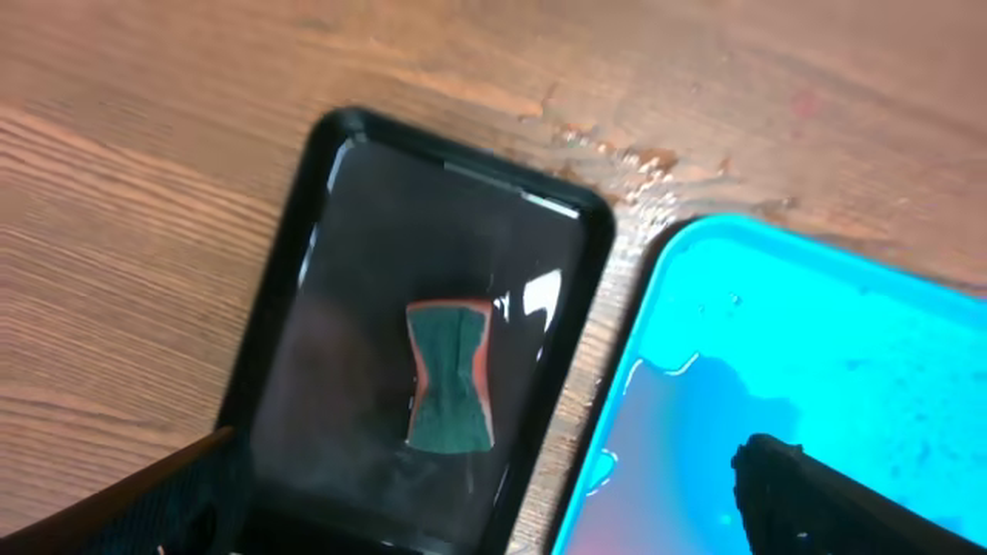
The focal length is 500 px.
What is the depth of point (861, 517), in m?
0.065
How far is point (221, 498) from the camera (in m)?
0.084
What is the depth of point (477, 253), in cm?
32.6
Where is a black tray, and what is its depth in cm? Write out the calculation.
Position in the image: (420, 221)
Opposite edges: (251, 314), (549, 416)
Span in pixels = sqrt((549 - 251)^2 + (416 - 314)^2) = 315 px
True span ≈ 20.1 cm
Distance = focal length * true span / span in pixels = 500 * 20.1 / 315 = 31.9 cm
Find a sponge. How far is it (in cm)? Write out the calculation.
Position in the image: (451, 426)
Opposite edges: (450, 301), (450, 454)
Span in pixels = 454 - 301 = 153 px
True span ≈ 9.2 cm
Distance = focal length * true span / span in pixels = 500 * 9.2 / 153 = 30.1 cm
